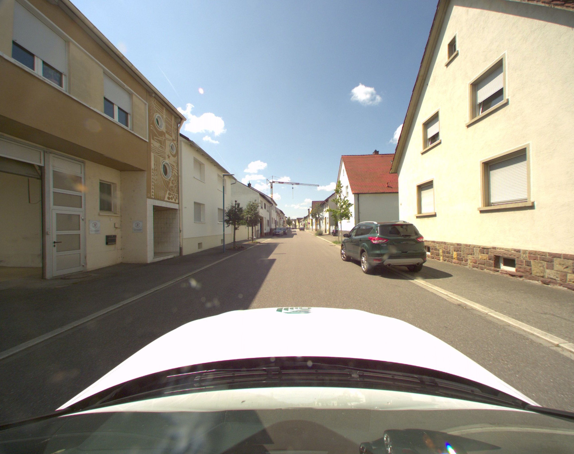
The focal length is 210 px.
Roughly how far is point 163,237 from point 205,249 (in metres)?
3.39

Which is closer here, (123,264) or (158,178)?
(123,264)

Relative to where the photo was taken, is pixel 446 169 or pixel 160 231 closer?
pixel 446 169

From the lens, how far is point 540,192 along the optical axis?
16.5 ft

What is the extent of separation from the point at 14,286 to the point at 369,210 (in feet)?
72.7

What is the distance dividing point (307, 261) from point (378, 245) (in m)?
3.76

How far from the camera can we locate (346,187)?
25.2m

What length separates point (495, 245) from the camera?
6220 millimetres

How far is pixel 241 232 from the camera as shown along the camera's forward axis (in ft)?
81.7

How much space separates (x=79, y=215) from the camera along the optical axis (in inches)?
293

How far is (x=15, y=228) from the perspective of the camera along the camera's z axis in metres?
7.86

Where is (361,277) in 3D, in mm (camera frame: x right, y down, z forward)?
(2109, 1527, 6420)

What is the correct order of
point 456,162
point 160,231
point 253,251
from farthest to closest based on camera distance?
point 253,251, point 160,231, point 456,162

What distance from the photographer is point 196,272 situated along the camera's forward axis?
7907 mm

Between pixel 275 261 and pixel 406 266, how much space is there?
5234mm

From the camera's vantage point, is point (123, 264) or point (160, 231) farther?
point (160, 231)

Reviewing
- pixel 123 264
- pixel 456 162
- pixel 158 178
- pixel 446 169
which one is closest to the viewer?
pixel 456 162

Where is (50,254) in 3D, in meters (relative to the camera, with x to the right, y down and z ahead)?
(-7.27, 0.87, 6.50)

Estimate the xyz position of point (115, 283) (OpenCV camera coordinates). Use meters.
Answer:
(-5.00, 1.63, 6.13)

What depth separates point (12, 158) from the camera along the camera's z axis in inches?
225

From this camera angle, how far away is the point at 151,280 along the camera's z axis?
258 inches

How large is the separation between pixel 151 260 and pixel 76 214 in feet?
10.0

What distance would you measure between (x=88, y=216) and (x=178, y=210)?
420 centimetres
